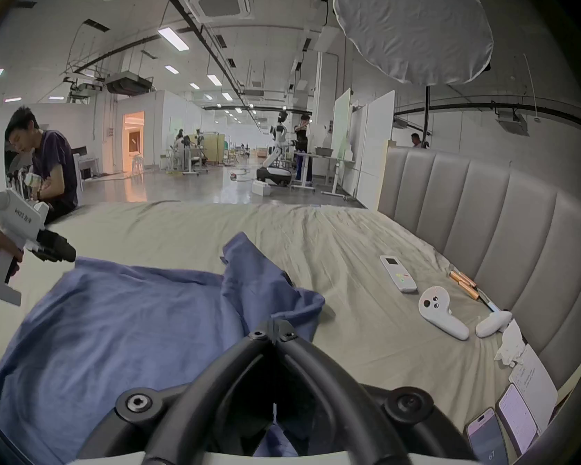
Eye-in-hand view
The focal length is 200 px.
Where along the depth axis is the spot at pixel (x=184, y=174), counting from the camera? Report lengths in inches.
185.7 in
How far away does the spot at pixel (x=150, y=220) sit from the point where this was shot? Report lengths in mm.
583 mm
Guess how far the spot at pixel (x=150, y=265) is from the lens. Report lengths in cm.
35.6 cm
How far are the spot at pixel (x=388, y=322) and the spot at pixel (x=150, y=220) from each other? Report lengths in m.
0.756 m
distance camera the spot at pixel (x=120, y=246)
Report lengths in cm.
39.6 cm
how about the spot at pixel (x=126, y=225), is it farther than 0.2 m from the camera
Yes
